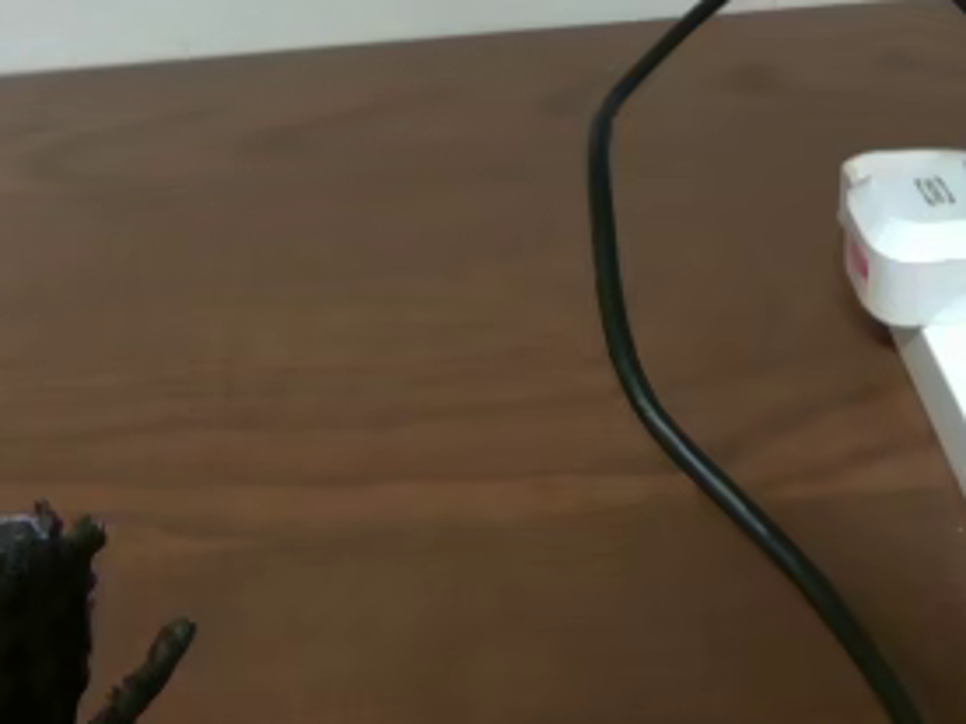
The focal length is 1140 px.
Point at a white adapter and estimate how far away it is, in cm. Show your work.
Position in the image: (960, 243)
Opposite edges: (962, 152), (962, 320)
Span in the image = 320 - 152 = 168 px
Physical span ≈ 5.3 cm
Distance = focal length * physical span / span in the image = 1140 * 5.3 / 168 = 36.0 cm
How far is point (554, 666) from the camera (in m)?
0.28
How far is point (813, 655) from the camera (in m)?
0.28
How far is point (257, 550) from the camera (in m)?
0.32
